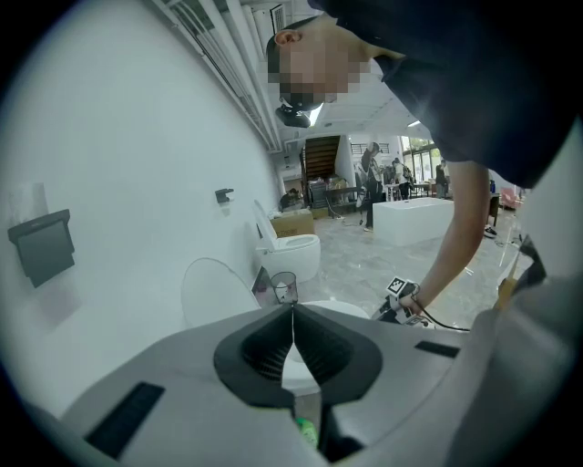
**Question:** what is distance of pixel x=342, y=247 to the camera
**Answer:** approximately 2.2 m

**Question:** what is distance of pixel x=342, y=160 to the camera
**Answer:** approximately 4.5 m

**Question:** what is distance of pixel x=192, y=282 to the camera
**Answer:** approximately 0.4 m

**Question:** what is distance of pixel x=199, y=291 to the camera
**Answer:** approximately 0.4 m

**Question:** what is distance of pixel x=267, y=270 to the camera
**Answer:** approximately 1.5 m

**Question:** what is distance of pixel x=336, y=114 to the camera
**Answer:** approximately 3.0 m

